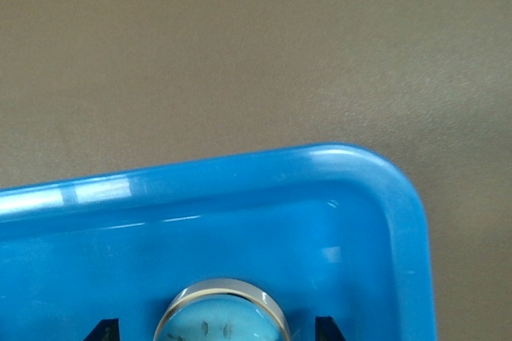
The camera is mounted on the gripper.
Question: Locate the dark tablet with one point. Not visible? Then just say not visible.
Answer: not visible

